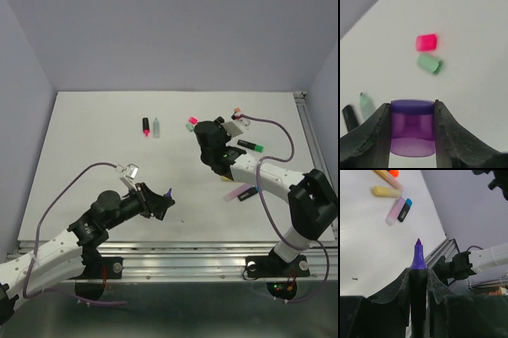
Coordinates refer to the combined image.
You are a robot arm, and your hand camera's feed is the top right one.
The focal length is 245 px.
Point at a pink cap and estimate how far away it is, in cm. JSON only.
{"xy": [426, 42], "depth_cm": 37.9}
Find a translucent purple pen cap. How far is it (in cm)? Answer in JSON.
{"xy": [413, 127], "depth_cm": 13.0}
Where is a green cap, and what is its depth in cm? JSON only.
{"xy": [430, 63], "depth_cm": 36.1}
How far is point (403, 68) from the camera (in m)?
0.412
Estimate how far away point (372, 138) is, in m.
0.092
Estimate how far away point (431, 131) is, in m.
0.132
